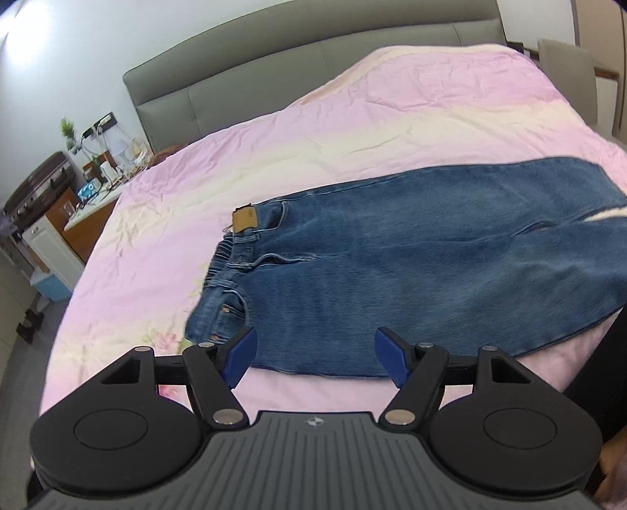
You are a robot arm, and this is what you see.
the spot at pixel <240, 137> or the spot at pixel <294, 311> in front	spot at pixel <294, 311>
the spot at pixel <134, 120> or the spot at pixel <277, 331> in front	spot at pixel <277, 331>
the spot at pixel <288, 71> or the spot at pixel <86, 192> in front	spot at pixel <288, 71>
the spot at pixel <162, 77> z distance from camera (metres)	1.178
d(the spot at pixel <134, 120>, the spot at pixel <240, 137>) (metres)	1.150
